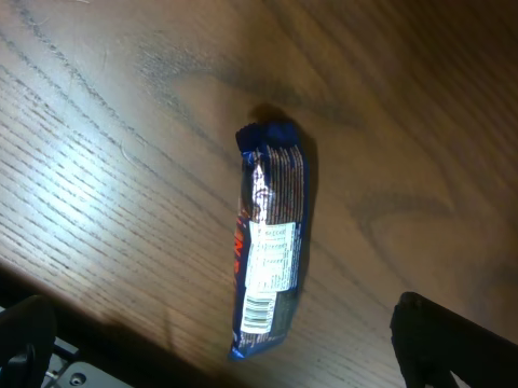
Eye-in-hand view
[request] Measured side to side, is the glossy blue snack packet larger than 95 mm?
[reply] no
